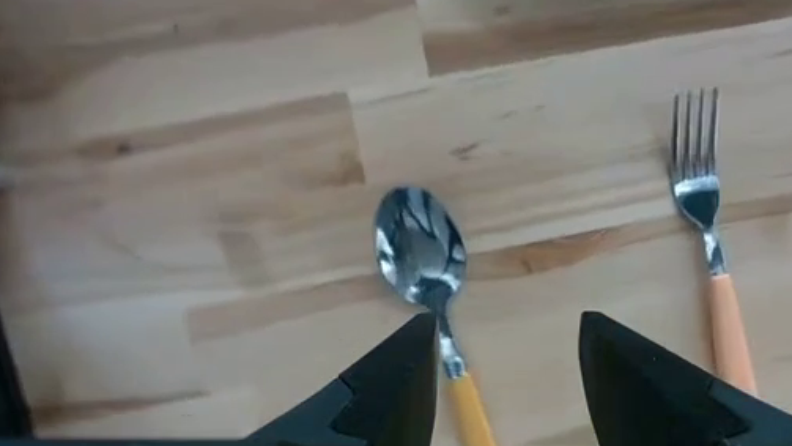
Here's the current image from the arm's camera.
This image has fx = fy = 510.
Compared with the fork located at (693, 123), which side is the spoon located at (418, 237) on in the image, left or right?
left
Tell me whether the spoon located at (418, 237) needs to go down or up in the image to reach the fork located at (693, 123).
up
